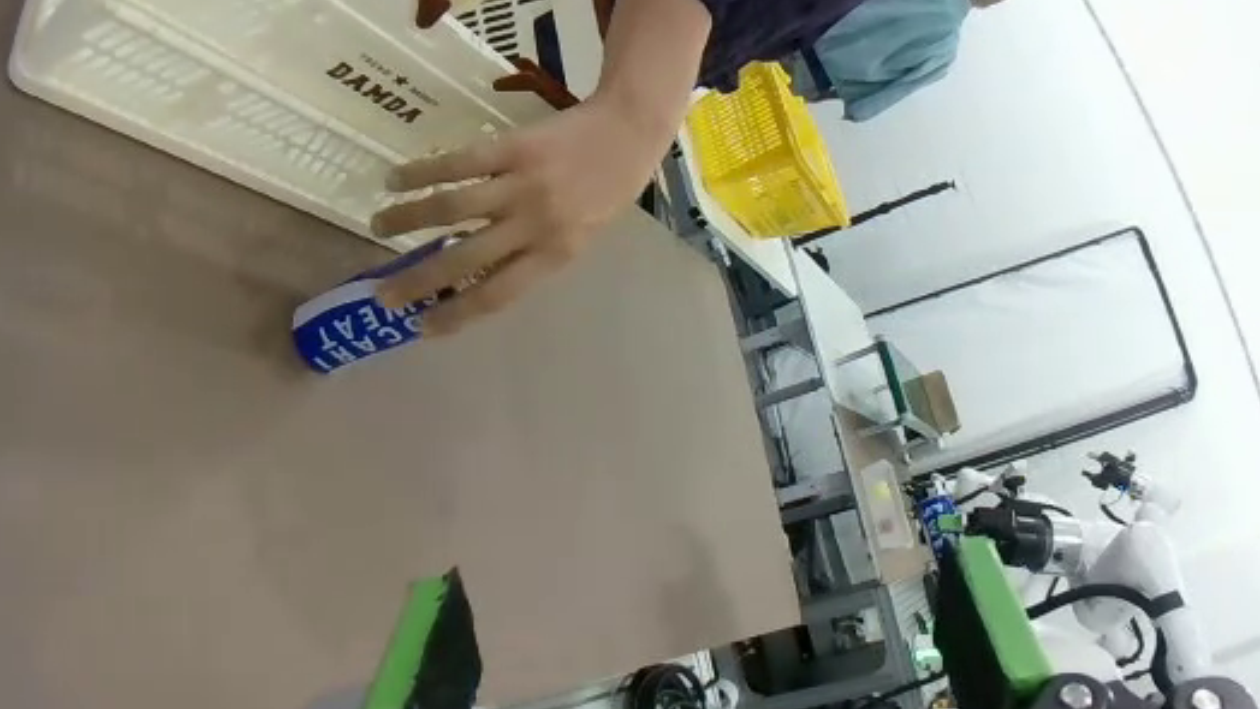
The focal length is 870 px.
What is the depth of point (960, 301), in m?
4.503
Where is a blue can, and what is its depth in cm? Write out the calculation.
Position in the image: (342, 328)
Edge pixels: (365, 273), (399, 348)
Size in pixels = √((399 - 365)² + (348 - 273)²) = 82 px
Actual size ≈ 5.2 cm
Distance = focal length × actual size / size in pixels = 870 × 5.2 / 82 = 55.2 cm
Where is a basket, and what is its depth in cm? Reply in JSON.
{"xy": [763, 159], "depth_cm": 165.2}
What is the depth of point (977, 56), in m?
4.643
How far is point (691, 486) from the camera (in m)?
1.053
